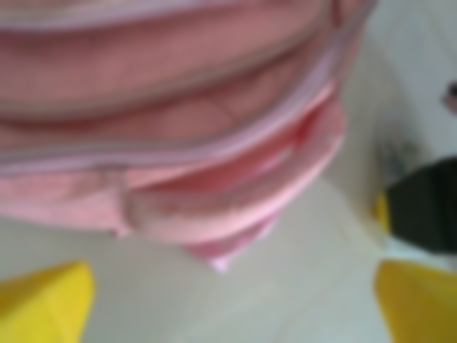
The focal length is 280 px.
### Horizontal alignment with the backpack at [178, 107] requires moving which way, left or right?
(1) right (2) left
(2) left

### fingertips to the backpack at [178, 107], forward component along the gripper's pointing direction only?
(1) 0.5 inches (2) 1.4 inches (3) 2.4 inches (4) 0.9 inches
(3) 2.4 inches

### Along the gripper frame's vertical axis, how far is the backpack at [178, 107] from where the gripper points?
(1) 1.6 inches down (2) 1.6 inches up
(2) 1.6 inches up

